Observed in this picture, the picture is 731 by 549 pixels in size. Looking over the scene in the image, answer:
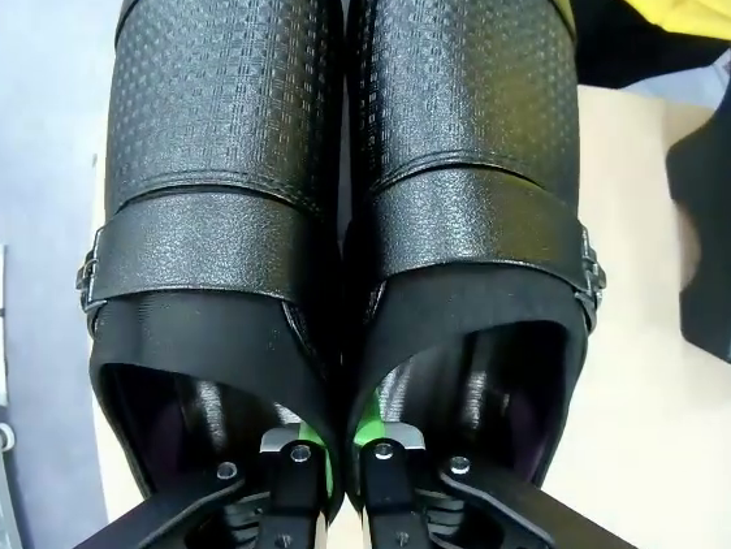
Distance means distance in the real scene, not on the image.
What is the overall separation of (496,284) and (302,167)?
5.7 centimetres

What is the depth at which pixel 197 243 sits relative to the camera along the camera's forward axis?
10.2cm

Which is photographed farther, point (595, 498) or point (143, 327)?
point (595, 498)

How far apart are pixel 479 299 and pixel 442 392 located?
0.159 feet

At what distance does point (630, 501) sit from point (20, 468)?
1708 millimetres

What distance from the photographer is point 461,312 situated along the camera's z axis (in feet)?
0.337

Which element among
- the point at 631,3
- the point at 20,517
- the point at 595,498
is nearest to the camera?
the point at 595,498

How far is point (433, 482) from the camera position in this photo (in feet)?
0.333

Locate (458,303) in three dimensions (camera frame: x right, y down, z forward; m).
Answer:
(0.021, 0.007, 0.104)

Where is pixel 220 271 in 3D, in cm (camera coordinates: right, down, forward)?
(-3.2, -0.1, 10.1)

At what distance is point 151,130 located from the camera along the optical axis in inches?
4.34

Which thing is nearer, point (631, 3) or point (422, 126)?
point (422, 126)

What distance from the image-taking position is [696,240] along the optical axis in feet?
1.137

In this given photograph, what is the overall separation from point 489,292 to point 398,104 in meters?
0.055

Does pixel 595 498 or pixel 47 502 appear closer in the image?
pixel 595 498

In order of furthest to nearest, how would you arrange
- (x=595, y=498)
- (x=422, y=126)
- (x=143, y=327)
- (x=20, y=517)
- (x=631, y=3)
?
(x=20, y=517) > (x=631, y=3) > (x=595, y=498) > (x=422, y=126) > (x=143, y=327)

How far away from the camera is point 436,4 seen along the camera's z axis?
0.114m

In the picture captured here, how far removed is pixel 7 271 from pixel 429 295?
164.4cm

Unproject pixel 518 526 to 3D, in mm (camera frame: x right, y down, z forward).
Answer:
(32, 52, 84)

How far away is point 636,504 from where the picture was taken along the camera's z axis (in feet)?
1.081

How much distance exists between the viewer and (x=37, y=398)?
4.004ft

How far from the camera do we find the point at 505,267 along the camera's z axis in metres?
0.105

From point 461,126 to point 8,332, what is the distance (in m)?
1.647
